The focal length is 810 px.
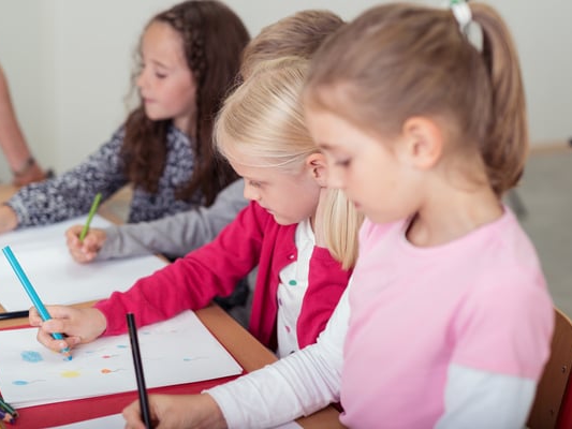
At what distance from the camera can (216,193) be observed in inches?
66.8

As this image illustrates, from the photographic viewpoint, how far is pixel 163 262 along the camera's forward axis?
143cm

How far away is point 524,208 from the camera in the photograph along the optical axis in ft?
12.2

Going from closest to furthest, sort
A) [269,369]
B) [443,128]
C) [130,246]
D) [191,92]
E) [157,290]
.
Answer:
[443,128]
[269,369]
[157,290]
[130,246]
[191,92]

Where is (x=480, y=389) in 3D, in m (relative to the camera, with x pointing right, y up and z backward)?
(0.18, -0.16, -0.73)

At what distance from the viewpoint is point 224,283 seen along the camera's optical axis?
1.28 metres

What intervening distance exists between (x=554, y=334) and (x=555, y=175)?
11.5 ft

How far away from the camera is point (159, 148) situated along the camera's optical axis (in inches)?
68.3

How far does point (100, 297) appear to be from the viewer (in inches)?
49.4

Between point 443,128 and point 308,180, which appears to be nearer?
point 443,128

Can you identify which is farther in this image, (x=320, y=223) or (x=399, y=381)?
(x=320, y=223)

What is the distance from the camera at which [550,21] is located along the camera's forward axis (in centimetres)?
421

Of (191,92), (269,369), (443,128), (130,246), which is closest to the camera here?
(443,128)

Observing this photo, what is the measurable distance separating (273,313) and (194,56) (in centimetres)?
64

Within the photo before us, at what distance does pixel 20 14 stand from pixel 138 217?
59.1 inches

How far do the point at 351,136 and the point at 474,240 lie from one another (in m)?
0.15

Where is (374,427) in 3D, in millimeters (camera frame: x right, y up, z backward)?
(96, -232, -878)

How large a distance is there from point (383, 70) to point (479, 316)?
24cm

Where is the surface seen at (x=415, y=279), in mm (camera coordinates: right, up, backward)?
(130, -65, -811)

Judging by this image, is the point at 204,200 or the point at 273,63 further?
the point at 204,200

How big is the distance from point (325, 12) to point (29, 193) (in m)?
0.69

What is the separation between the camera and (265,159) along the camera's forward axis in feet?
3.53

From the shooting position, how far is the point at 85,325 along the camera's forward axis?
1.09 meters
